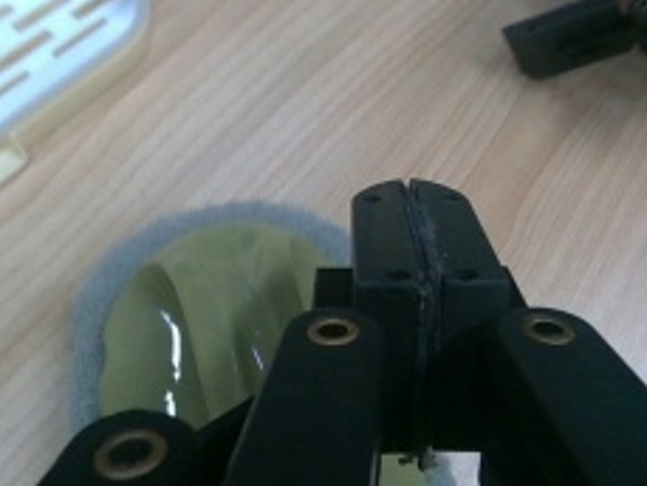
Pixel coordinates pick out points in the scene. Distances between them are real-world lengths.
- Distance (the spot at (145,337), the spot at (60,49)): 11.9 centimeters
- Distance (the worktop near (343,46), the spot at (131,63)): 7.6 centimeters
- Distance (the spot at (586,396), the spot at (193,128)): 16.3 centimeters
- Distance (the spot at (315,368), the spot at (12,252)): 13.6 centimeters
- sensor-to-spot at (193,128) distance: 20.0 centimeters
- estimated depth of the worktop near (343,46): 22.5 centimeters
